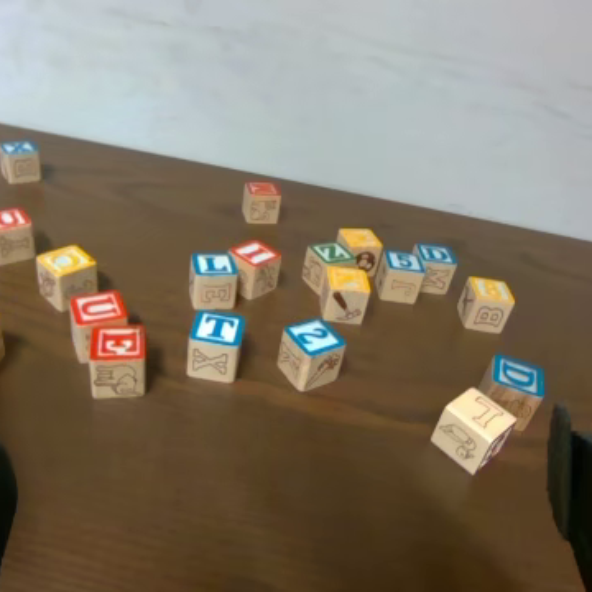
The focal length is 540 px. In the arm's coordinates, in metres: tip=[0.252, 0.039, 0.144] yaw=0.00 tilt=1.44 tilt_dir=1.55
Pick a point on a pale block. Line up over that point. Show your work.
Pale block: pixel (469, 436)
Going straight down, the gripper lands: below the image
Error right in the image ≈ 0.122 m
Error up in the image ≈ 0.146 m
Image right, in the arm's axes = (cos(yaw), sin(yaw)) = (cos(0.00), sin(0.00)) = (1.000, 0.000)
Image up, in the arm's axes = (-sin(yaw), cos(yaw)) = (0.000, 1.000)
Move = error right * image right + error up * image up = 0.122 * (1.000, 0.000) + 0.146 * (0.000, 1.000) = (0.122, 0.146) m
Goal = tip + move = (0.252, 0.039) + (0.122, 0.146) = (0.374, 0.185) m
Length of the move = sqrt(0.122^2 + 0.146^2) = 0.190 m
Lined up already (within 0.02 m)? 0.190 >= 0.02, so no
